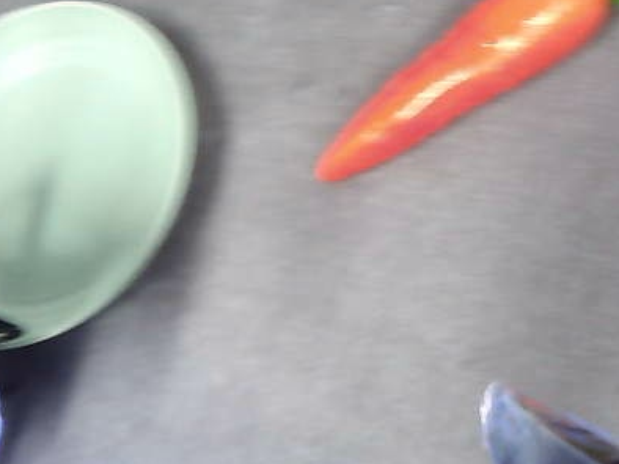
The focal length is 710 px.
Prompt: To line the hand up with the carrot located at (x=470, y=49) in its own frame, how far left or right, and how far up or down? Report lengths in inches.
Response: right by 3.8 in, up by 1.9 in

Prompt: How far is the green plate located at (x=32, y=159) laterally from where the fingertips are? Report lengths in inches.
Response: left by 4.9 in

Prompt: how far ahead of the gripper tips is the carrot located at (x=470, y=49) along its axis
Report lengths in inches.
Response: 8.1 in

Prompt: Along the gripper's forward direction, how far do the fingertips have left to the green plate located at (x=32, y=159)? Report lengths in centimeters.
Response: 29.0 cm

